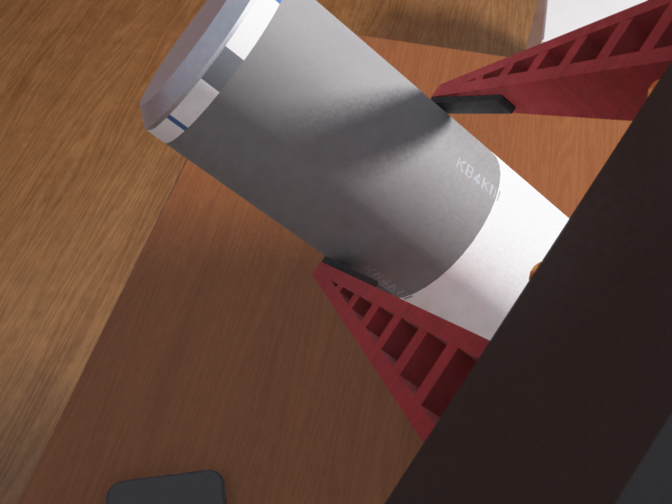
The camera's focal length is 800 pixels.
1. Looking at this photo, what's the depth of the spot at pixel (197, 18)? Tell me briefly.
Close to 0.215 m.
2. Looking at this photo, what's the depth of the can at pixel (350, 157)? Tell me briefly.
Close to 0.197 m.
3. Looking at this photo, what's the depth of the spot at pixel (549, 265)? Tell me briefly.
Close to 0.114 m.
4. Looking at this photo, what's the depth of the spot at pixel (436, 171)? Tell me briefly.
Close to 0.206 m.
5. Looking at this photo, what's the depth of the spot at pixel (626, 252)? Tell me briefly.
Close to 0.103 m.
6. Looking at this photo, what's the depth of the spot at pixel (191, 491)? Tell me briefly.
Close to 0.498 m.
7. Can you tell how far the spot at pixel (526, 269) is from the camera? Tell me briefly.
0.220 m.
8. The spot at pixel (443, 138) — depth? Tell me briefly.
I'd estimate 0.210 m.
